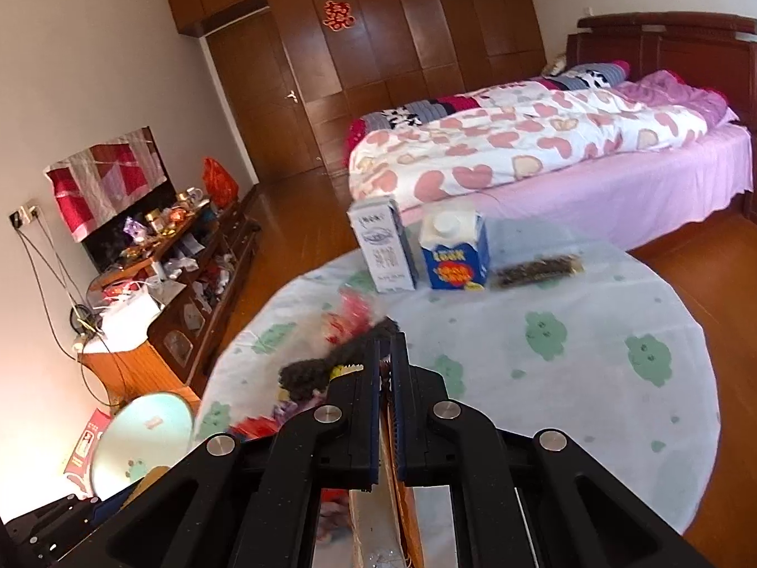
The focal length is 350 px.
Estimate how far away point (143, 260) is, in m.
1.213
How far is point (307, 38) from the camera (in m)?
2.792
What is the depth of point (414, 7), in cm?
269.2
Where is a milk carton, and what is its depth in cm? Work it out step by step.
Location: (375, 219)
Edges: (362, 252), (406, 238)
Apparent span = √((406 - 362)² + (252 - 238)²) = 46 px
Real span ≈ 6.0 cm
Distance = focal length × real span / apparent span = 350 × 6.0 / 46 = 45.7 cm
